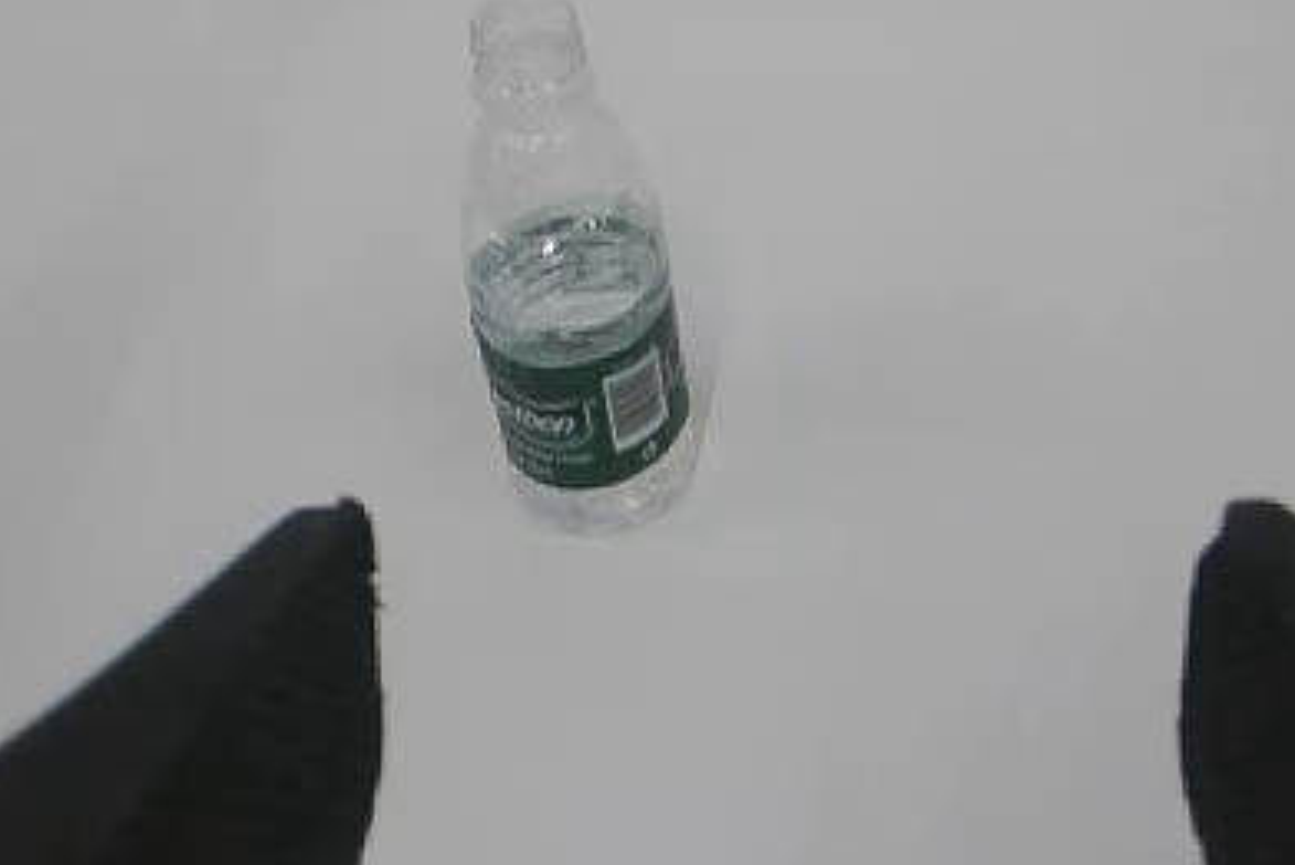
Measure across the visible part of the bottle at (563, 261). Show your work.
Physical size ≈ 5.8 cm
Opposite edges: (469, 277), (665, 246)
Size in pixels = √((665 - 469)² + (277 - 246)²) = 198 px
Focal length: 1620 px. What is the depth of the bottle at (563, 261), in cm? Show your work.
Depth = focal length × physical size / size in pixels = 1620 × 5.8 / 198 = 47.5 cm
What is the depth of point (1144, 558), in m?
0.492
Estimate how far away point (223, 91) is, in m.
0.711
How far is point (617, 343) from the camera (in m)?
0.473
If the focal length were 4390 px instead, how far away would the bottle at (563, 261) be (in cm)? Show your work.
Depth = focal length × physical size / size in pixels = 4390 × 5.8 / 198 = 128.6 cm
